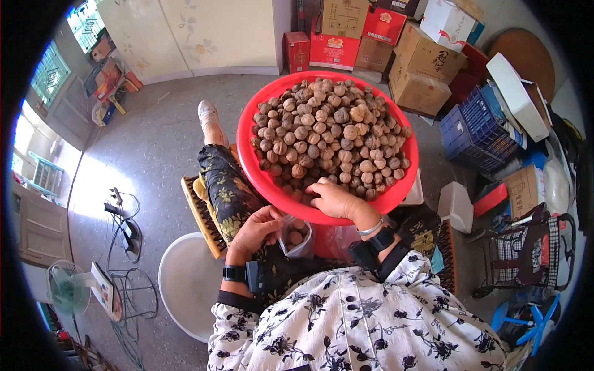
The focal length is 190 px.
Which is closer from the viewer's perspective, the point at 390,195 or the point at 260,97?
the point at 390,195

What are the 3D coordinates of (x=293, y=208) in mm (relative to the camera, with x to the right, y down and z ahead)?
(-17, 45, 422)

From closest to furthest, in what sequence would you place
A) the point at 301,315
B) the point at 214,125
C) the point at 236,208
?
the point at 301,315
the point at 236,208
the point at 214,125

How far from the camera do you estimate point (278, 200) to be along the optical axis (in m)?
0.43

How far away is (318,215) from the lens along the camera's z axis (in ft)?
1.37

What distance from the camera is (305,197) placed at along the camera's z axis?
0.51 m

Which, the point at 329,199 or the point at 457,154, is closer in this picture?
the point at 329,199

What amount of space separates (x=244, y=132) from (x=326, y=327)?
18.82 inches

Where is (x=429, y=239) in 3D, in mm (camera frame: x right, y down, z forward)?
(411, 162, 497)

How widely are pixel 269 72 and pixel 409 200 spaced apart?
4.092 ft

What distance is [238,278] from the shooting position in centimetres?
35.4

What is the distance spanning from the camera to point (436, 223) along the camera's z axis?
0.52 m

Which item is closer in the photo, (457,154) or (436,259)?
(436,259)

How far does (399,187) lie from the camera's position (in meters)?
0.47

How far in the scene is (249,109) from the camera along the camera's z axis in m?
0.51

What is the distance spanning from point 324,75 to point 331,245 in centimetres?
57.7

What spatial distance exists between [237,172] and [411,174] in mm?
517

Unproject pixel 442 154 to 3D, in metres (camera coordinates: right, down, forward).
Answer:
(0.980, -0.236, 1.051)

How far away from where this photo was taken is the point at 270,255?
1.466 ft

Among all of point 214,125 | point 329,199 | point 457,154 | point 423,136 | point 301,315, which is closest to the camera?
point 301,315

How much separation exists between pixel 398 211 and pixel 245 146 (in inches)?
25.26

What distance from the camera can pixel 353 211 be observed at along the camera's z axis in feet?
1.20

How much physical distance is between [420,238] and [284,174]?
0.46 m
